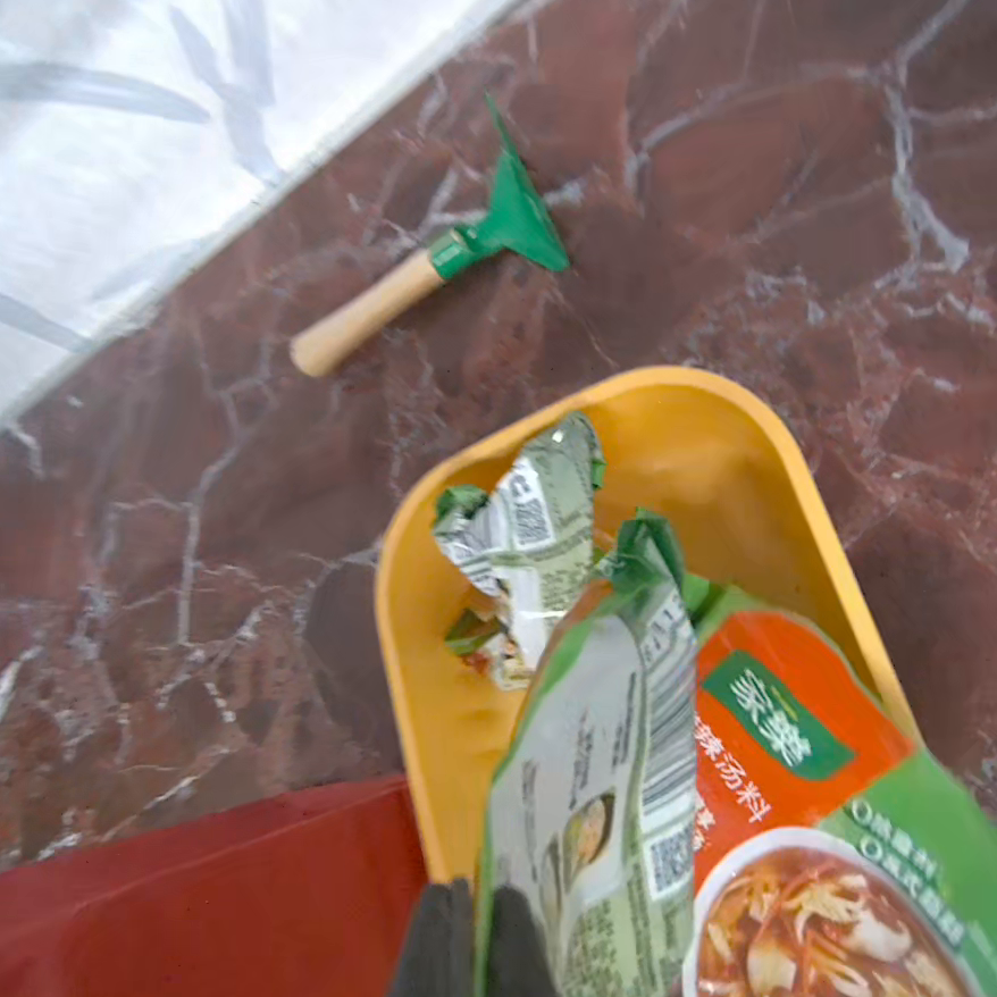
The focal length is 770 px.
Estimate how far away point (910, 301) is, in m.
0.284
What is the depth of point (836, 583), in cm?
22.2
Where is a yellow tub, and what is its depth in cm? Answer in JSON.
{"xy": [706, 462], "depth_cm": 30.4}
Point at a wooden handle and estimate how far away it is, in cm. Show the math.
Position in the image: (350, 325)
Edges: (296, 366), (433, 268)
Apparent span = √((433 − 296)² + (366 − 268)²) = 168 px
Physical span ≈ 8.7 cm
Depth = focal length × physical span ÷ apparent span = 770 × 8.7 ÷ 168 = 39.9 cm
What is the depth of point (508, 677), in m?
0.277
